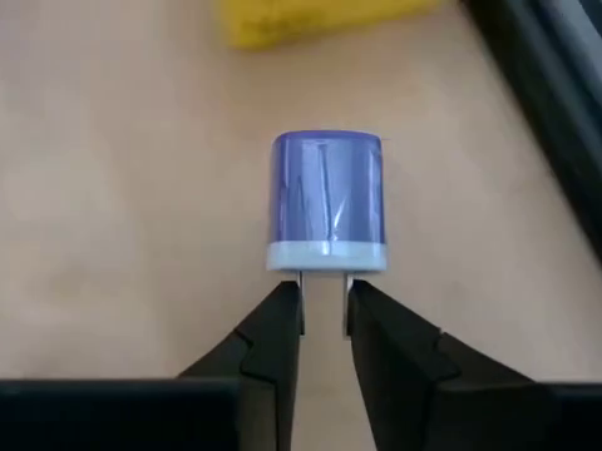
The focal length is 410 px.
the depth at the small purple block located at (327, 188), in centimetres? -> Approx. 10.0 cm
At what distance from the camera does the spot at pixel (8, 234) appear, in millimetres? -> Approx. 136 mm
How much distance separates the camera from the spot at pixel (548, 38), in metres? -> Approx. 0.158 m
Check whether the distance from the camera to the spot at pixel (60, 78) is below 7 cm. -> No
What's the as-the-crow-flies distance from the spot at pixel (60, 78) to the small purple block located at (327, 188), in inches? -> Approx. 4.7 in
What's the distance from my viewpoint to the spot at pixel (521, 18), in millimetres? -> Approx. 159 mm
